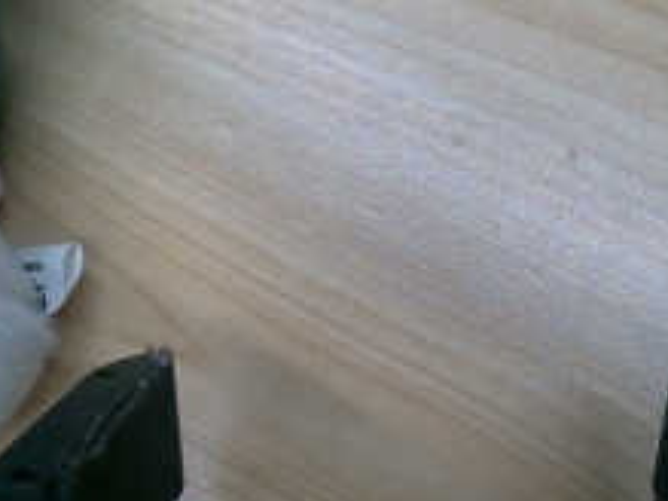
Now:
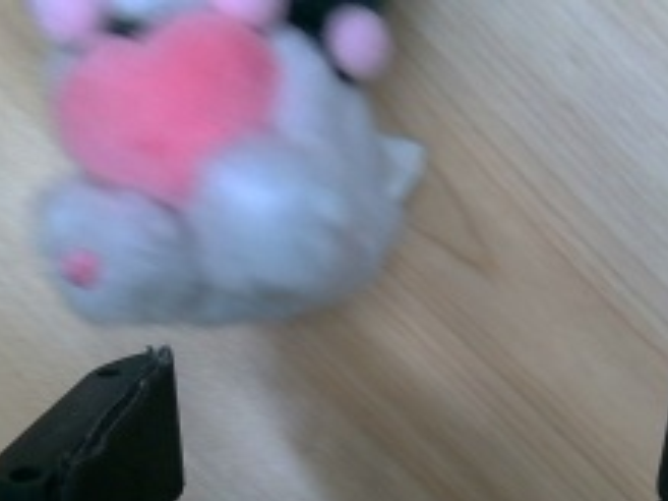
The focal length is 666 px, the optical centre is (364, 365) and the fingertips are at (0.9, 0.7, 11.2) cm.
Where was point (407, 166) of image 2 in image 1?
[63, 268]
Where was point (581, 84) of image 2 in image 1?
[241, 144]
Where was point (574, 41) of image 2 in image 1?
[221, 105]
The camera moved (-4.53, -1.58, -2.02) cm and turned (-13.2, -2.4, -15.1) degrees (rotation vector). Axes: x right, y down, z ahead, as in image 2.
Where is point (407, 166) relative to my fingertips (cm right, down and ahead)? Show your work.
In image 1: (63, 268)
Lens distortion: small
Corrected for the turn = (63, 268) rotated by (13.2, 2.4, 15.1) degrees = (133, 29)
Shift in x = 133 - 407 = -274 px
Pixels from centre = 133 - 364 = -231 px
Depth = (focal length × move right - pixels from centre × move ahead) / shift = (666 × (-4.53) - (-231) × (-2.02)) / (-274) = (-3016.98 - 466.62) / (-274) = -3483.6 / (-274) = 12.7 cm
Right of the camera = (x - centre x) × depth / focal length = (407 - 364) × 12.7 / 666 = 0.8 cm
Down from the camera = (y - centre y) × depth / focal length = (166 - 365) × 12.7 / 666 = -3.8 cm
Offset = (right, down, depth) - fingertips = (0.8, -3.8, 12.7) - (0.9, 0.7, 11.2) = (-0.1, -4.5, 1.5) cm
Would closing now pinch that exact spot? no
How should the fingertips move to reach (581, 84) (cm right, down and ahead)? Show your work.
In image 1: (241, 144)
Lens distortion: small
Corrected for the turn = (241, 144) rotated by (13.2, 2.4, 15.1) degrees = (347, -65)
Shift in x = 347 - 581 = -234 px
Pixels from centre = 347 - 364 = -17 px
Depth = (focal length × move right - pixels from centre × move ahead) / shift = (666 × (-4.53) - (-17) × (-2.02)) / (-234) = (-3016.98 - 34.34) / (-234) = -3051.32 / (-234) = 13.0 cm
Right of the camera = (x - centre x) × depth / focal length = (581 - 364) × 13.0 / 666 = 4.2 cm
Down from the camera = (y - centre y) × depth / focal length = (84 - 365) × 13.0 / 666 = -5.5 cm
Offset = (right, down, depth) - fingertips = (4.2, -5.5, 13.0) - (0.9, 0.7, 11.2) = (3.3, -6.2, 1.8) cm
Would closing now pinch that exact spot? no
